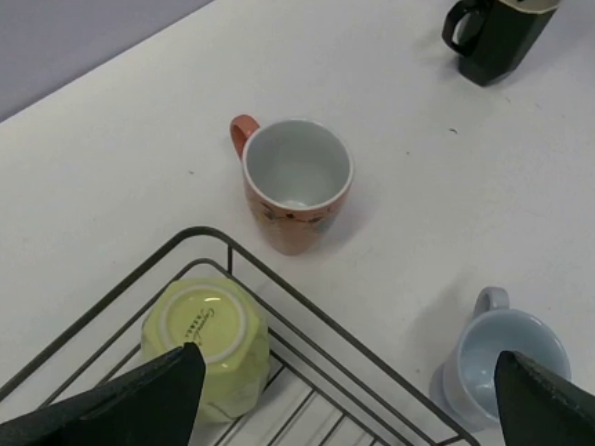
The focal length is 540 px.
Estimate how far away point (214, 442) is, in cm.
41.1
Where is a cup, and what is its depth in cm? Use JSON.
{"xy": [297, 165], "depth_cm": 44.1}
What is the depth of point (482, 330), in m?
0.40
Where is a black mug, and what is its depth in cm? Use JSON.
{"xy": [503, 24], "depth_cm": 51.0}
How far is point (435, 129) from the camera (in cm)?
56.3
